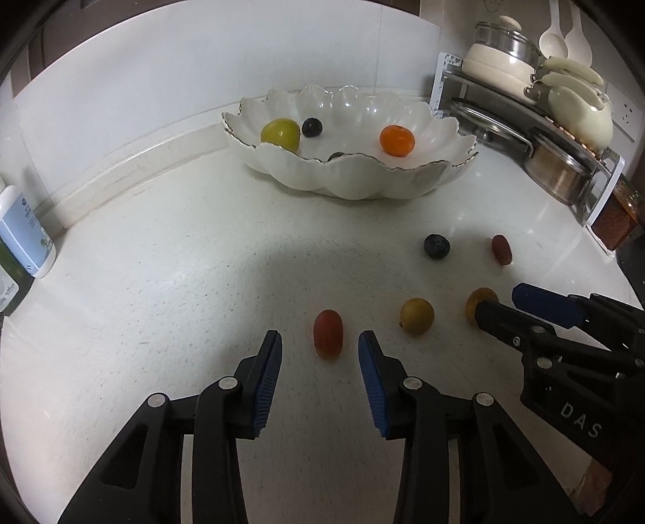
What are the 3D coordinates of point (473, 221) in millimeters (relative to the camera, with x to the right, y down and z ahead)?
(162, -55, 222)

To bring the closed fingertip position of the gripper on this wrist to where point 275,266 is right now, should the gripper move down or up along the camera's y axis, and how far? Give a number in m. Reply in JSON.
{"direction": "up", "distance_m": 0.040}

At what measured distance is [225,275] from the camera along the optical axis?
0.580 feet

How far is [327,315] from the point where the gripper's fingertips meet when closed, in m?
0.018

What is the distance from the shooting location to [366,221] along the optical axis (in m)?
0.215

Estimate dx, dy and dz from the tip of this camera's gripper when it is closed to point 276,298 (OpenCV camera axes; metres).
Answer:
(-0.029, -0.018, 0.035)

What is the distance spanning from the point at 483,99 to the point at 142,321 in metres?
0.789

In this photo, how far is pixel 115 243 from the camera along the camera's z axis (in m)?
0.199

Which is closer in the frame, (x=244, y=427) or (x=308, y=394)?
(x=244, y=427)

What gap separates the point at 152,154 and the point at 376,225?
0.308 metres

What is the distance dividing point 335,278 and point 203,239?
0.120 metres

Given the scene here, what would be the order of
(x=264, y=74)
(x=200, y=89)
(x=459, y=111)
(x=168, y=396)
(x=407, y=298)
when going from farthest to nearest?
(x=459, y=111)
(x=264, y=74)
(x=200, y=89)
(x=407, y=298)
(x=168, y=396)

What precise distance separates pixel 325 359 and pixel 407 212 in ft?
0.525

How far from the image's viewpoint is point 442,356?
140mm

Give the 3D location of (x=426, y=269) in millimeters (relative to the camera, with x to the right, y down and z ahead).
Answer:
(84, -3, 183)

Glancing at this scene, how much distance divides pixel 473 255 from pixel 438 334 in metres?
0.092

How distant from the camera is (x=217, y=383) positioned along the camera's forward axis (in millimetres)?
75

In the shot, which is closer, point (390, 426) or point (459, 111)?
point (390, 426)

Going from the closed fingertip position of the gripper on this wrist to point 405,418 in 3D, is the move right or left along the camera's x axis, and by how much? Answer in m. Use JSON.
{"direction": "right", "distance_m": 0.027}

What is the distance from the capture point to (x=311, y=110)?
313mm

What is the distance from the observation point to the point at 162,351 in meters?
0.138

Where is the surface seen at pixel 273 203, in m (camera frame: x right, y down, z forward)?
(-0.045, -0.067, 0.228)

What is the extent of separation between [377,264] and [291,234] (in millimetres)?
74

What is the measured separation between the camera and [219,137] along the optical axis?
296 millimetres

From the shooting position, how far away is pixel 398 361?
0.090 metres

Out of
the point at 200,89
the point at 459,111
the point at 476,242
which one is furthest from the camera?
the point at 459,111
